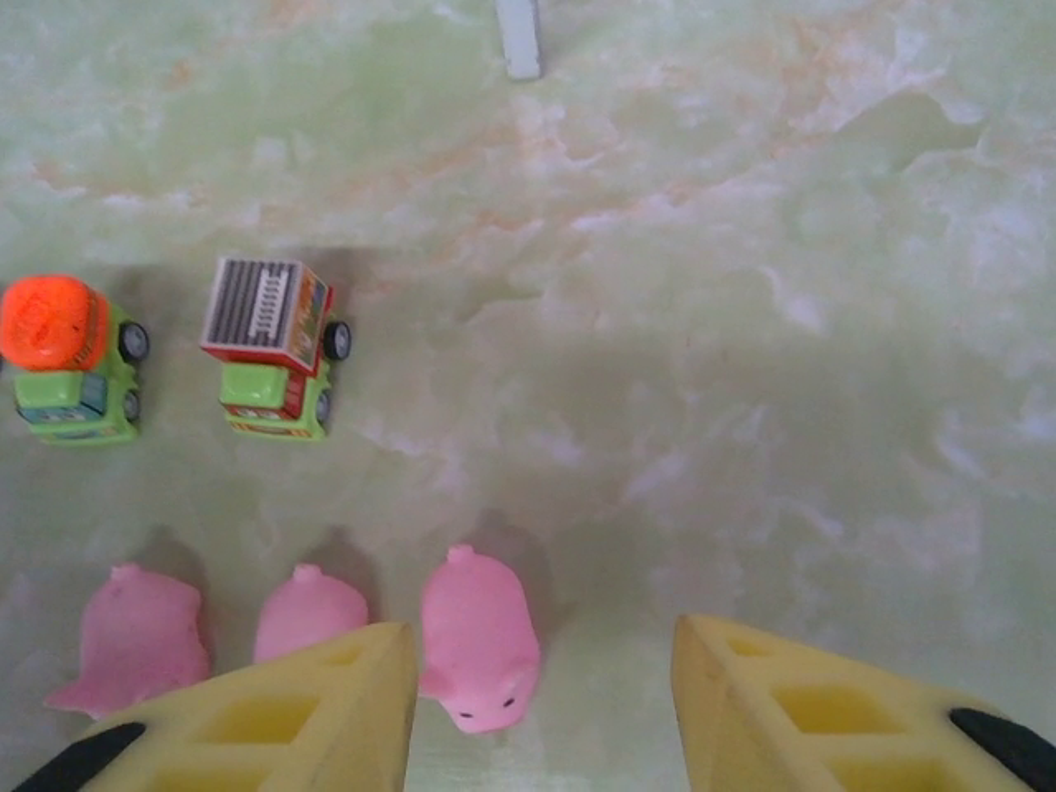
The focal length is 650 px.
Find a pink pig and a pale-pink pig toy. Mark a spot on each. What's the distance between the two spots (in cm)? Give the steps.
Pink pig: at (479, 636), depth ≈ 16.6 cm
Pale-pink pig toy: at (314, 609), depth ≈ 17.4 cm
Difference in the image plane ≈ 4.6 cm
Depth difference = 17.4 - 16.6 = 0.8 cm
Total distance = √(difference in the image plane² + depth difference²) = √(4.6² + 0.8²) = 4.7 cm
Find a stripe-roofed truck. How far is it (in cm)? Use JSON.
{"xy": [273, 330], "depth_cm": 18.1}
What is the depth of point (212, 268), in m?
0.23
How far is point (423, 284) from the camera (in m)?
0.22
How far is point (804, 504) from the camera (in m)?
0.19
